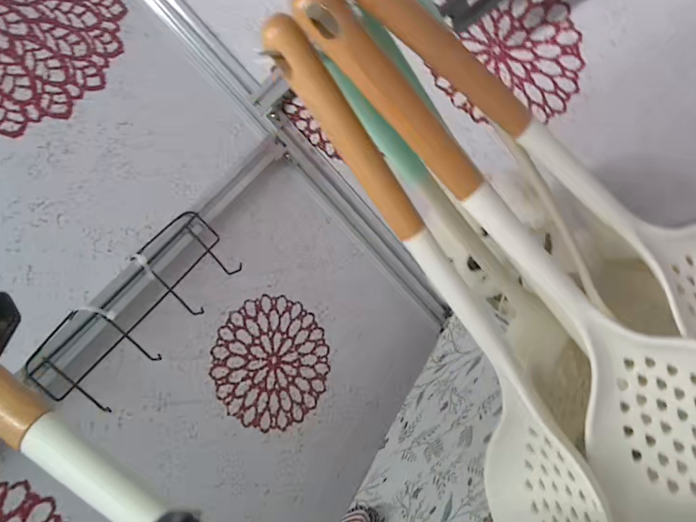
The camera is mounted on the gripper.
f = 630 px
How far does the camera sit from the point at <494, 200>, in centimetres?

Depth: 31.4 cm.

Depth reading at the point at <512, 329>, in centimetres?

Its depth is about 37.8 cm.

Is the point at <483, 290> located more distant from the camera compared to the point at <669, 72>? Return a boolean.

false

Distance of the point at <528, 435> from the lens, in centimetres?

Approximately 37.0 cm.

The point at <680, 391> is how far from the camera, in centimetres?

The camera is 33.4 cm from the point at <680, 391>.

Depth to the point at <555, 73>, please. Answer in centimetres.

Approximately 67.4 cm.

